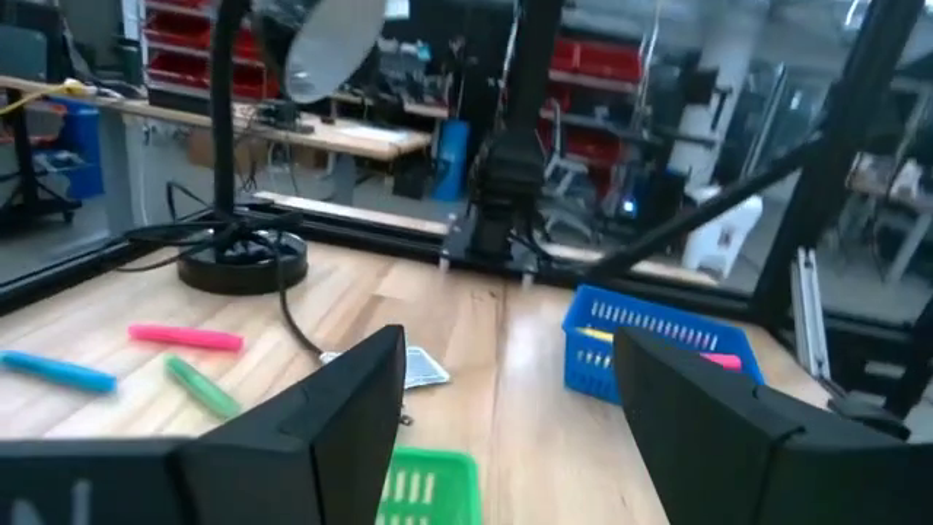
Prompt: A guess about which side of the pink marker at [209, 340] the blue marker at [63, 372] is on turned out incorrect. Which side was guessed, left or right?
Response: right

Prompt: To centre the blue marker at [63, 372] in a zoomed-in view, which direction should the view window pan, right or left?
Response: left

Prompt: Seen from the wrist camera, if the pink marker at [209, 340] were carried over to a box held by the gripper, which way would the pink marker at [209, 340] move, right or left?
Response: right

